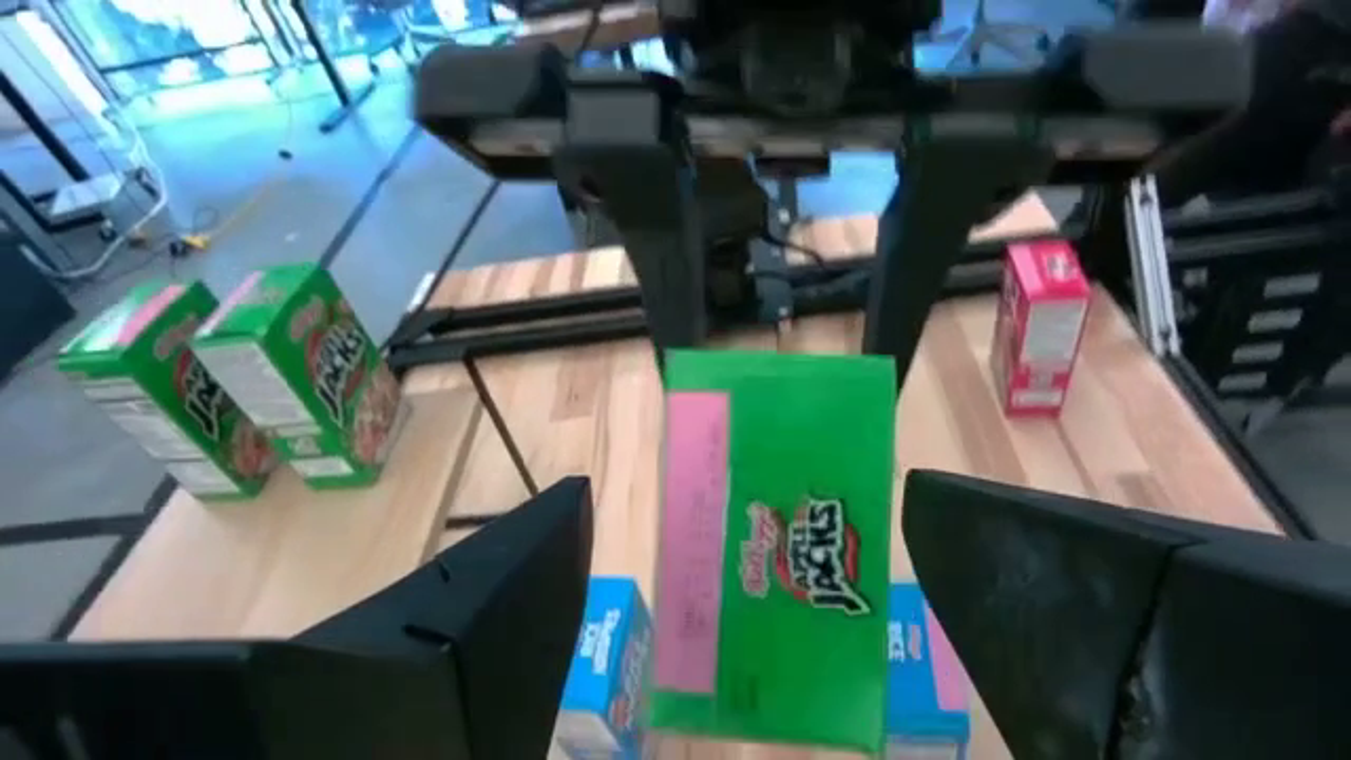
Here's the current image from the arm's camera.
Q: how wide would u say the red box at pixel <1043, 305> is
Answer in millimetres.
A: 62 millimetres
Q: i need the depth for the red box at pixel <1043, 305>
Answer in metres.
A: 0.482 metres
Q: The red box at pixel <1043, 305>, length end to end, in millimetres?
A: 138 millimetres
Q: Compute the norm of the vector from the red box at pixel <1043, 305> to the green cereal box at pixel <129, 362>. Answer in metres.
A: 0.562 metres
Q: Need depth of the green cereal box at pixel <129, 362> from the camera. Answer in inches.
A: 13.9 inches
